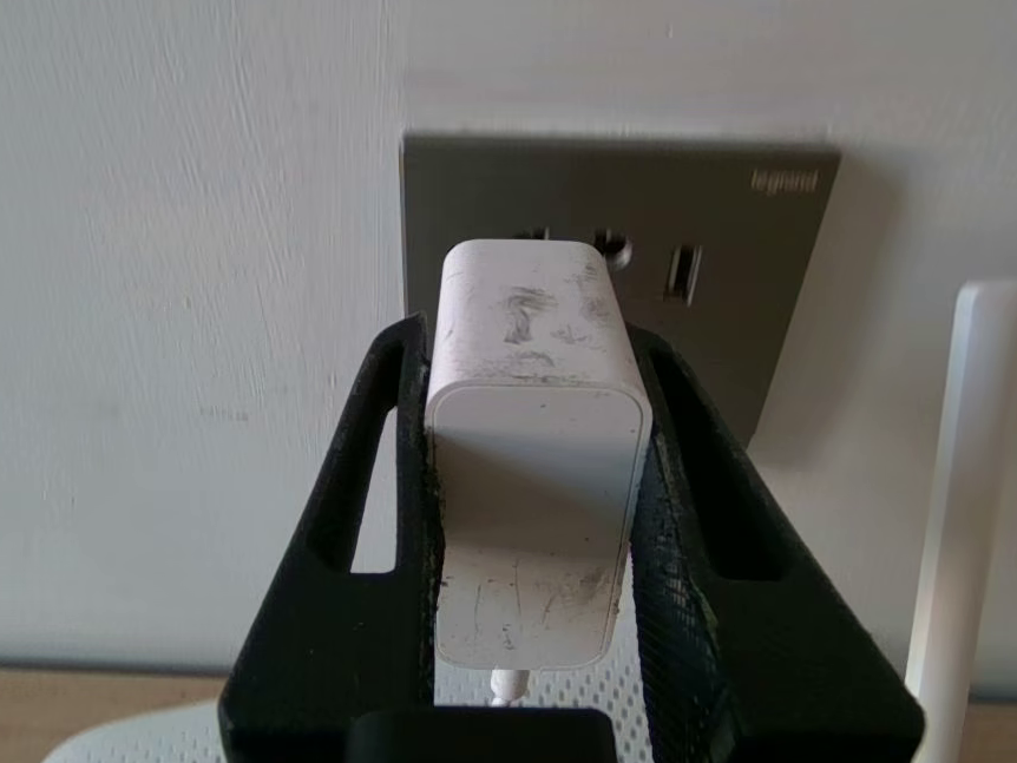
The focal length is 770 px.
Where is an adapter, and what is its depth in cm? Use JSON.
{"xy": [533, 438], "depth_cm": 9.8}
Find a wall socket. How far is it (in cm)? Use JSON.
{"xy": [715, 239], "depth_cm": 16.3}
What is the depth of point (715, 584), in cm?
7.7
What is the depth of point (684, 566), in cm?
8.0
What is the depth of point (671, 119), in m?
0.157
